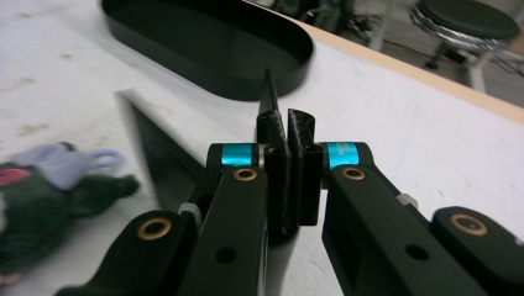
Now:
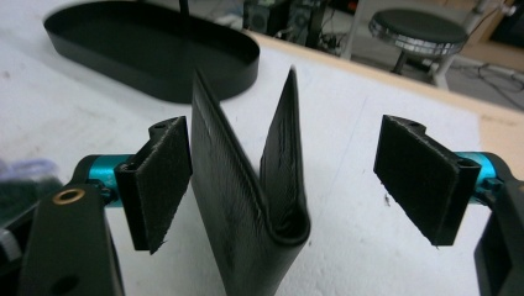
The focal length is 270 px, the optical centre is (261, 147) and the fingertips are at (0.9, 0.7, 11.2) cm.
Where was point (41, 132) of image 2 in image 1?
[106, 121]
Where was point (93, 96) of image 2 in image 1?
[149, 85]
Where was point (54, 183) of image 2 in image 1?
[133, 180]
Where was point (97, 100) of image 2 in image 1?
[153, 89]
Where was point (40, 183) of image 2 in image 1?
[121, 180]
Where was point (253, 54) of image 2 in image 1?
[306, 50]
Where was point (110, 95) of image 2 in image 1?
[166, 85]
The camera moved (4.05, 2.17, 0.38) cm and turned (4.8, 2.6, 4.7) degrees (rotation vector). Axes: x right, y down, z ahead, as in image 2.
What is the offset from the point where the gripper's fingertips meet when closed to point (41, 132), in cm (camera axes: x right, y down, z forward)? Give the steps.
Match in image 1: (106, 121)
Lens distortion: small
Without the rotation = (106, 121) rotated by (-4.8, -2.6, -4.7) degrees = (89, 157)
Parallax in x = 89 - 41 = 48 px
Pixels from centre = 89 - 261 = -172 px
Depth = (focal length × move right - pixels from centre × move ahead) / parallax = (270 × 4.05 - (-172) × 0.38) / 48 = (1093.5 - (-65.36)) / 48 = 1158.86 / 48 = 24.1 cm
Right of the camera ≈ -19.9 cm
Down from the camera ≈ -1.4 cm
From the fingertips = (right, down, depth) - fingertips = (-19.9, -1.4, 24.1) - (0.9, 0.7, 11.2) = (-20.8, -2.1, 12.9) cm
Between the fingers? no
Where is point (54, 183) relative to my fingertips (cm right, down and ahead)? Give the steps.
Match in image 1: (133, 180)
Lens distortion: small
Without the rotation = (133, 180) rotated by (-4.8, -2.6, -4.7) degrees = (120, 216)
Parallax in x = 120 - 54 = 66 px
Pixels from centre = 120 - 261 = -141 px
Depth = (focal length × move right - pixels from centre × move ahead) / parallax = (270 × 4.05 - (-141) × 0.38) / 66 = (1093.5 - (-53.58)) / 66 = 1147.08 / 66 = 17.4 cm
Right of the camera = (x - centre x) × depth / focal length = (54 - 261) × 17.4 / 270 = -13.3 cm
Down from the camera = (y - centre y) × depth / focal length = (183 - 147) × 17.4 / 270 = 2.3 cm
From the fingertips = (right, down, depth) - fingertips = (-13.3, 2.3, 17.4) - (0.9, 0.7, 11.2) = (-14.2, 1.6, 6.2) cm
Between the fingers? no
